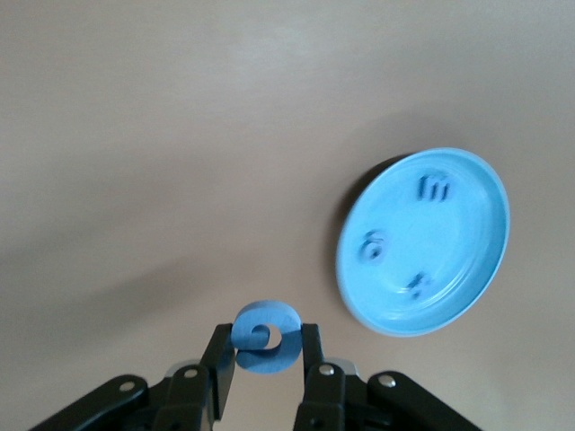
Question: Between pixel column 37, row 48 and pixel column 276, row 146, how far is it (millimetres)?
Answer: About 184 mm apart.

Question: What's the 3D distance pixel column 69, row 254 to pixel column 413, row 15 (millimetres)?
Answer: Roughly 358 mm in a straight line.

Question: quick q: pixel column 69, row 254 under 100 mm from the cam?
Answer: Nope

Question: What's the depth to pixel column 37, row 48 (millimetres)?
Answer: Its depth is about 239 mm.

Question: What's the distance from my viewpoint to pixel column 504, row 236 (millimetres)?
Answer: I'd estimate 371 mm.

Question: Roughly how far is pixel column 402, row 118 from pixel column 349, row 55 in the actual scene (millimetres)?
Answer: Somewhere around 78 mm.

